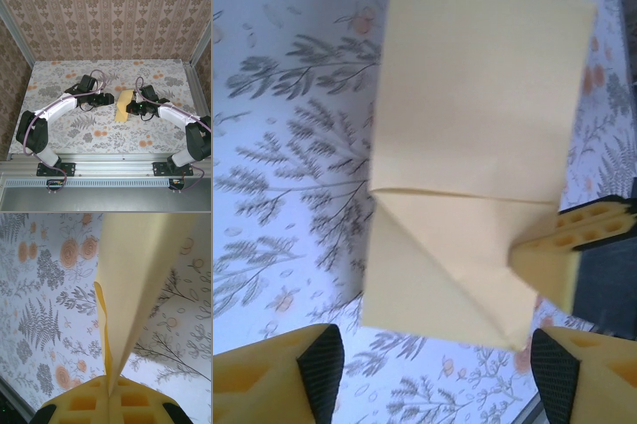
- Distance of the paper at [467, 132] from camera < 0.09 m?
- No.
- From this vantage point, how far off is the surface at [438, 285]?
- 0.194 m.
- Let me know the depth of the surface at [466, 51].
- 0.159 m.
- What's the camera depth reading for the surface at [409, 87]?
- 0.164 m.
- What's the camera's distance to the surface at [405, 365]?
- 0.256 m.
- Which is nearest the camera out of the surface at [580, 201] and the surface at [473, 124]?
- The surface at [473, 124].
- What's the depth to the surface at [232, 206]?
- 0.187 m.
